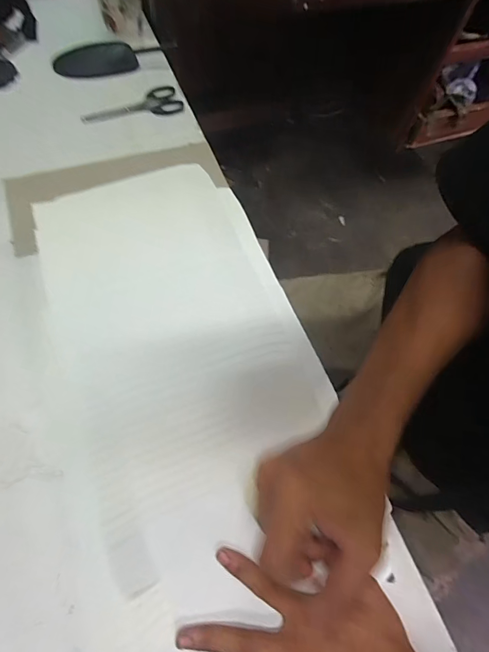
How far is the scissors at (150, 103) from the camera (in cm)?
55.1
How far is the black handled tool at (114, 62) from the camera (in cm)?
58.0
